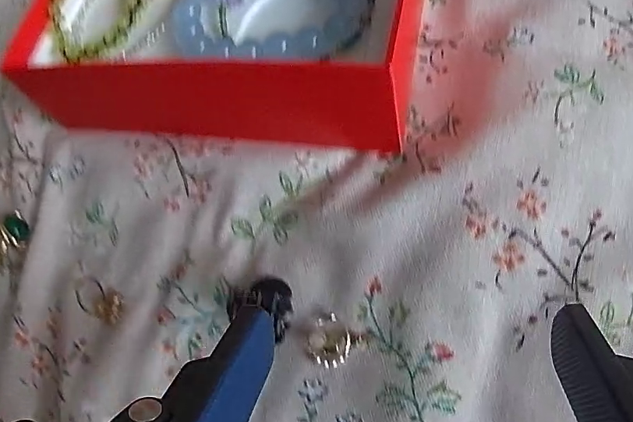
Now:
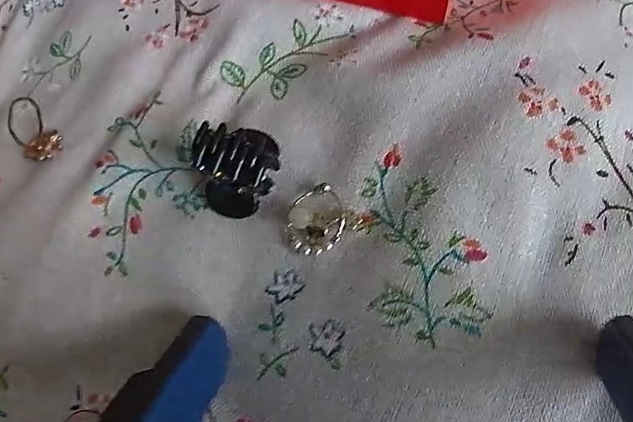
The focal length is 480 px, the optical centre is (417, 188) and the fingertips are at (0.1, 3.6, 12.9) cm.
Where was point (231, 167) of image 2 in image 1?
[259, 310]
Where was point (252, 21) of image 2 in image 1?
[247, 180]
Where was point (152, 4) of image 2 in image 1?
[160, 171]
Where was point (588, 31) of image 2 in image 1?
[524, 141]
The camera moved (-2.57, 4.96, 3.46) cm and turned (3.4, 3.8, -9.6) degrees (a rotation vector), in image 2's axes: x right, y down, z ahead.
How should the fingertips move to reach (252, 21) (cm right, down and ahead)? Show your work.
In image 1: (247, 180)
Lens distortion: too large to triangulate
Depth by eye ≈ 14.5 cm
Right of the camera ≈ -5.4 cm
Down from the camera ≈ -5.5 cm
From the fingertips = (right, down, depth) − fingertips = (-5.4, -5.5, 14.5) − (0.1, 3.6, 12.9) = (-5.5, -9.1, 1.6) cm
Between the fingers? no
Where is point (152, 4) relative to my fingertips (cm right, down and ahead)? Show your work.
In image 1: (160, 171)
Lens distortion: too large to triangulate
Depth by eye ≈ 14.4 cm
Right of the camera ≈ -9.5 cm
Down from the camera ≈ -6.6 cm
From the fingertips = (right, down, depth) − fingertips = (-9.5, -6.6, 14.4) − (0.1, 3.6, 12.9) = (-9.6, -10.2, 1.5) cm
Between the fingers? no
